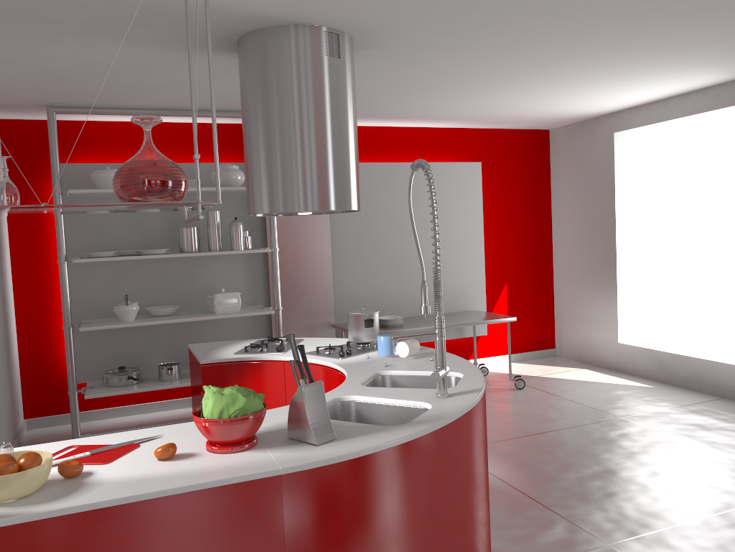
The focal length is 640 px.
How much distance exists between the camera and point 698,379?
558cm

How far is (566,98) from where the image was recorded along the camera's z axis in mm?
5476

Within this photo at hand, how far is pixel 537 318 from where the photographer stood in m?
7.29

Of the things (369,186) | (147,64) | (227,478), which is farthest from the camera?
(369,186)

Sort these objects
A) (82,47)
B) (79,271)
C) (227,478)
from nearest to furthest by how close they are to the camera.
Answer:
(227,478) → (82,47) → (79,271)

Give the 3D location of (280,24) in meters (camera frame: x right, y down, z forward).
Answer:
(-0.44, -1.28, 3.24)

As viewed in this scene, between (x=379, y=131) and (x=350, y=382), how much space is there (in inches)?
164

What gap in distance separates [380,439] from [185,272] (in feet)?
13.0

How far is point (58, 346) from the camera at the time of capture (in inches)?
215

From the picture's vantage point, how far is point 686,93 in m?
5.50

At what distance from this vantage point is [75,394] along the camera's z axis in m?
4.93

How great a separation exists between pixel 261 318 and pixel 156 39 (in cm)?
293

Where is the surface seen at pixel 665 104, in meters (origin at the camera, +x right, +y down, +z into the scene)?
(2.67, -1.54, 5.72)

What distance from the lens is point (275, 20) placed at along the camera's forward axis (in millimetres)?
3177

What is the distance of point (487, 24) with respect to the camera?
11.2 ft

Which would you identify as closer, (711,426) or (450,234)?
(711,426)

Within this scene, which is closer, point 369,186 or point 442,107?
point 442,107

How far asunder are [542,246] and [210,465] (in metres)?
6.03

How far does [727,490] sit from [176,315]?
403cm

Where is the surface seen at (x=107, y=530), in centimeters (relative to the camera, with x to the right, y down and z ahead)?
(-66, 65, 161)

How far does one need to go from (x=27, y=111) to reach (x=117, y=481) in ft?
14.0

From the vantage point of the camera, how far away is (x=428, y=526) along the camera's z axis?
2082 millimetres

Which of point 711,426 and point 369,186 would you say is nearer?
point 711,426
